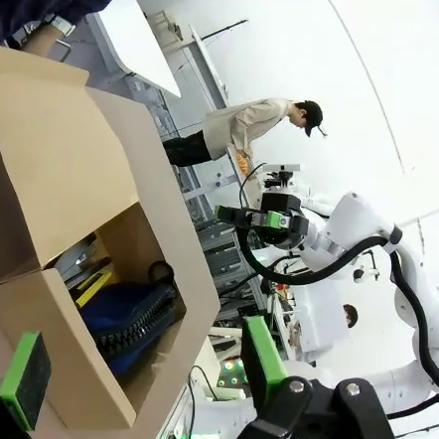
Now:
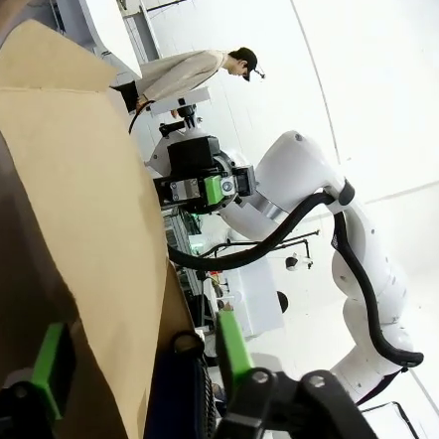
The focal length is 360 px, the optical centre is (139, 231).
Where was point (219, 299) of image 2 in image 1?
[285, 313]
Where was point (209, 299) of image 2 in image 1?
[275, 314]
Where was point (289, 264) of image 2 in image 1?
[356, 276]
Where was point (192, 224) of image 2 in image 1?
[255, 240]
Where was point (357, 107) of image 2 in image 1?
[414, 114]
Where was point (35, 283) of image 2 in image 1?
hidden
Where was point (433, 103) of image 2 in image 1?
out of view
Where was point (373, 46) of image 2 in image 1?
[422, 48]
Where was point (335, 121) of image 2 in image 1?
[395, 131]
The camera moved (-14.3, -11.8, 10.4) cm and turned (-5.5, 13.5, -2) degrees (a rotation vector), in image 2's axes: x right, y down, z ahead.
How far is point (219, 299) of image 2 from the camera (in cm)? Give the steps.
Same point in image 1: (285, 313)
Lens distortion: too large to triangulate
Estimated depth ≈ 256.2 cm
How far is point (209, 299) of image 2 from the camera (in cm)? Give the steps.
Same point in image 1: (275, 314)
Lens distortion: too large to triangulate
Estimated depth ≈ 251.4 cm
